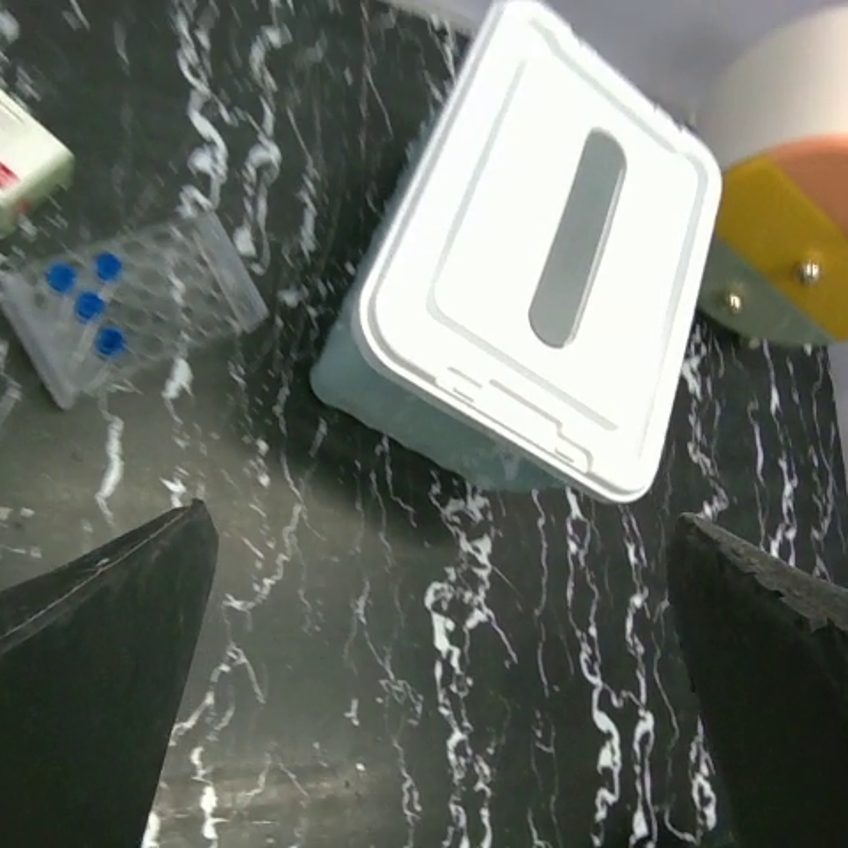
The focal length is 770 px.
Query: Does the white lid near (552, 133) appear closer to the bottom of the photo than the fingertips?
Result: No.
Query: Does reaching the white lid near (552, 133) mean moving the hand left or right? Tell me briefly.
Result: Right.
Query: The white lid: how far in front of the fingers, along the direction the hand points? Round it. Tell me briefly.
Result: About 37 cm, forward only.
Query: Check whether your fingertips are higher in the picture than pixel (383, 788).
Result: Yes.
